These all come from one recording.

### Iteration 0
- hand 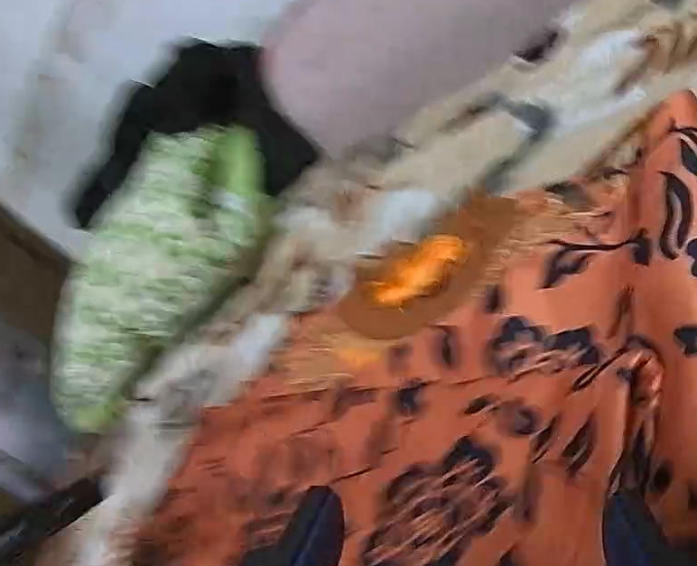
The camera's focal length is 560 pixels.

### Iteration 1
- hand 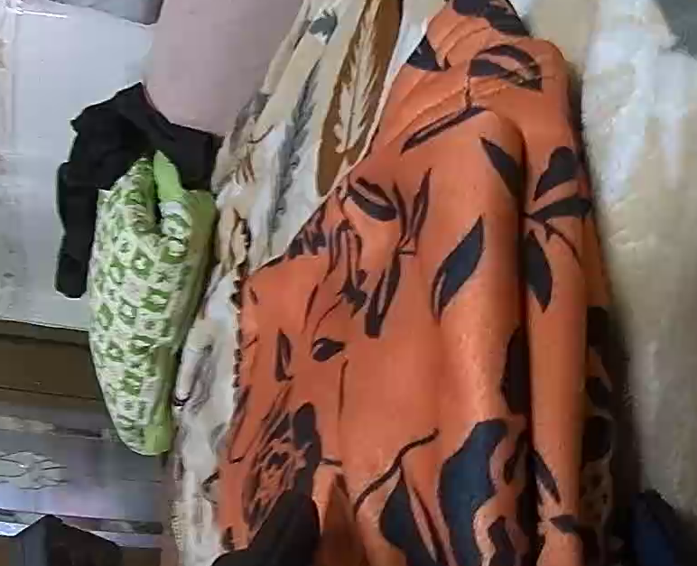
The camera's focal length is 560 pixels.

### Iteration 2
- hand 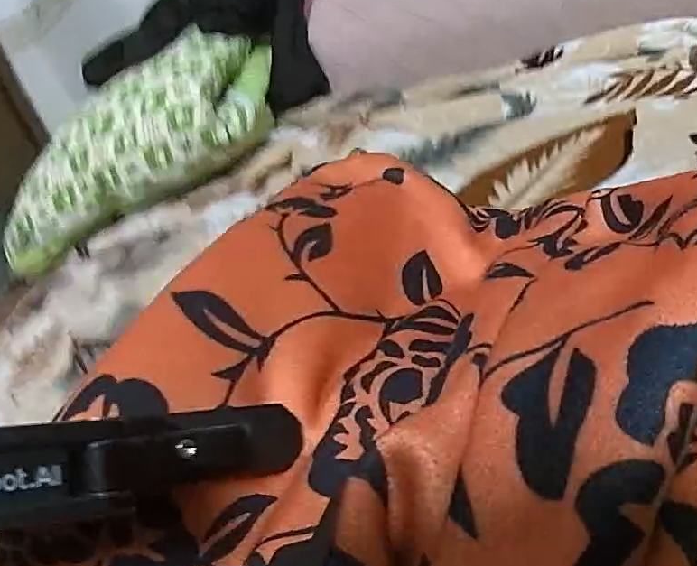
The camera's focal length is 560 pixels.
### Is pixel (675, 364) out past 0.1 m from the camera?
Nope.

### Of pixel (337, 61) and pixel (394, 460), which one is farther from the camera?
Pixel (337, 61) sits farther back.

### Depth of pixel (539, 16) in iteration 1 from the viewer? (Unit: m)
Roughly 0.174 m from the viewpoint.

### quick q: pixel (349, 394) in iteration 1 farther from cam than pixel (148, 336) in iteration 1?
Nope.

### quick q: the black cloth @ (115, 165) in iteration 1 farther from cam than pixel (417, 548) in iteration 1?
Yep.

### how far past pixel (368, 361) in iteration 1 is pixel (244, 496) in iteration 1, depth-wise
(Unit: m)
It's 0.063 m deeper.

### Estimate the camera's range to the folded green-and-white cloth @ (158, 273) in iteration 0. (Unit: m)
0.647 m or so.

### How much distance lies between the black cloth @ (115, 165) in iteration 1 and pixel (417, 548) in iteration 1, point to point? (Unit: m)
Roughly 0.857 m.

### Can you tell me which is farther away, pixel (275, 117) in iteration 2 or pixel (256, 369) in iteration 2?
Pixel (275, 117) in iteration 2 is further.

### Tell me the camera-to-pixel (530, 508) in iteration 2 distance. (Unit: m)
Looks like 0.065 m.

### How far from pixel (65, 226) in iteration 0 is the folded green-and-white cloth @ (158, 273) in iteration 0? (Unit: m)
Best guess: 0.909 m.

